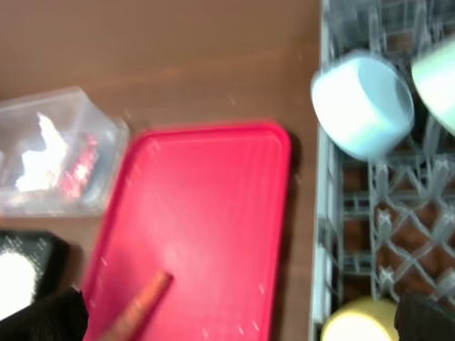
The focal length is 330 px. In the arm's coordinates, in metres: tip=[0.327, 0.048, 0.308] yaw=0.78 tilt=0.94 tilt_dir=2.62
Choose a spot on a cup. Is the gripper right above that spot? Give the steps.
Cup: at (359, 333)
Spot straight below the gripper: (326, 334)
Gap right in the picture ≈ 0.025 m
Gap up in the picture ≈ 0.000 m
Picture right, in the arm's axes = (cos(yaw), sin(yaw)) = (cos(0.78), sin(0.78)) = (0.711, 0.703)
Picture up, in the arm's axes = (-sin(yaw), cos(yaw)) = (-0.703, 0.711)
Move = gap right * picture right + gap up * picture up = 0.025 * (0.711, 0.703) + 0.000 * (-0.703, 0.711) = (0.018, 0.018) m
Target = tip + move = (0.327, 0.048) + (0.018, 0.018) = (0.345, 0.066) m
Length of the move = sqrt(0.018^2 + 0.018^2) = 0.025 m
Lined up (within 0.02 m)? 0.025 >= 0.02, so no
